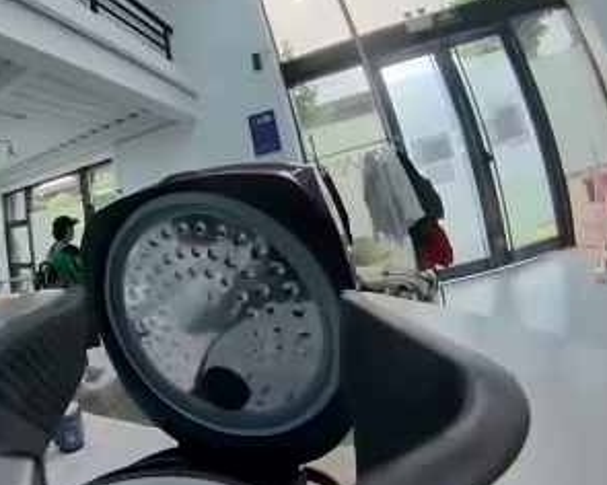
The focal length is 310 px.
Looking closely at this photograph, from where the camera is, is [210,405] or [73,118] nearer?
[210,405]

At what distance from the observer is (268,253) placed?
0.233 metres

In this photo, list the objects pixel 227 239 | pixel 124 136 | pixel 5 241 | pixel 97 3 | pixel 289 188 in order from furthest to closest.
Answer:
pixel 5 241
pixel 124 136
pixel 97 3
pixel 227 239
pixel 289 188

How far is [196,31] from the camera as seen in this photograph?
305.1 cm

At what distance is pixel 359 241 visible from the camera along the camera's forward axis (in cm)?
324.6

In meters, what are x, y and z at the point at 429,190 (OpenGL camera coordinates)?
(1.113, 0.415, -2.791)

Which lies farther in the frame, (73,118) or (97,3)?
(73,118)

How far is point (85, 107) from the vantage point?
8.542 ft

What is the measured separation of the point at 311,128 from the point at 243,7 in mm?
1726

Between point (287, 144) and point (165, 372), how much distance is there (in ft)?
9.977

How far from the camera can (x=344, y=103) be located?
3200 millimetres

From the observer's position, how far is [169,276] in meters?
0.266

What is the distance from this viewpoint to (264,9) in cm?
303.5

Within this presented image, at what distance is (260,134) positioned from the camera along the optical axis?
314.4 centimetres

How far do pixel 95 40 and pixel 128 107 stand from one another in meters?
1.481

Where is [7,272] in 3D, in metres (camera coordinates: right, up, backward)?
(-5.281, -0.968, -4.252)

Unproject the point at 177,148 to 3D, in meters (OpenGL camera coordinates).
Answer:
(-1.441, 1.057, -3.307)

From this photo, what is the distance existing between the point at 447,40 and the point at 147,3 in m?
3.640

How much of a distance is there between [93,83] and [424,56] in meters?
3.313

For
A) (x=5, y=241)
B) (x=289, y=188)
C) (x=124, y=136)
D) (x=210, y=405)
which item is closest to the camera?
(x=289, y=188)

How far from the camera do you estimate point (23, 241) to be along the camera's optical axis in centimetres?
432.4

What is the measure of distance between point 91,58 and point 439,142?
10.875 feet

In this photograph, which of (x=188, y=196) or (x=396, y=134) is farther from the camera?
(x=396, y=134)
